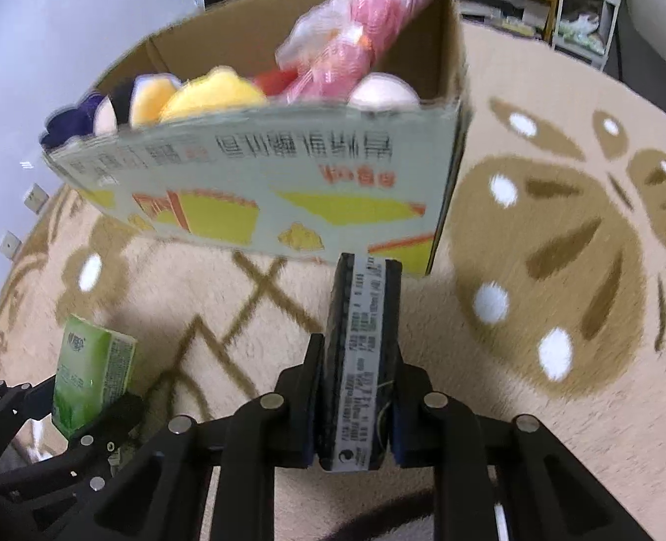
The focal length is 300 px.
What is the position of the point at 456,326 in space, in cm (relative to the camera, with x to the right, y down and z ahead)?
(6.3, 2.9, 14.5)

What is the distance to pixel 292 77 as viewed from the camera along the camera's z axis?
0.126m

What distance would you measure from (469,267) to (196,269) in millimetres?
169

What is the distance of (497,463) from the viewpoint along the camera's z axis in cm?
6.0

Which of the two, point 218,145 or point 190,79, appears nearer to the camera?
point 218,145

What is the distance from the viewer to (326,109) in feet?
0.223

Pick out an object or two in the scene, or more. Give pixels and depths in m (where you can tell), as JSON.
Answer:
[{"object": "white rack", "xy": [586, 11]}, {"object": "black tissue pack", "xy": [361, 357], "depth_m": 0.079}]

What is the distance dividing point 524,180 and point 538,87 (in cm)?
15.5

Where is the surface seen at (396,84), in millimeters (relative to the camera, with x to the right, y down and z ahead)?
(27, -84, 117)

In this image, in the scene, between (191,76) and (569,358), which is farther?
(191,76)

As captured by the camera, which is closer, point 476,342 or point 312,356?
point 312,356

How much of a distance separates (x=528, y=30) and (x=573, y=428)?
1.123 metres

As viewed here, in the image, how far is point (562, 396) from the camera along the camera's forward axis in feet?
0.376

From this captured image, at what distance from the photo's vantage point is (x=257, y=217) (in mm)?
135

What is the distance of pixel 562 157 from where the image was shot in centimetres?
17.2

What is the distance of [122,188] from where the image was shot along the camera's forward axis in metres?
0.135

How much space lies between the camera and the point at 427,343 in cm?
14.5

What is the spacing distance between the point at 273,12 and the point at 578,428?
312mm
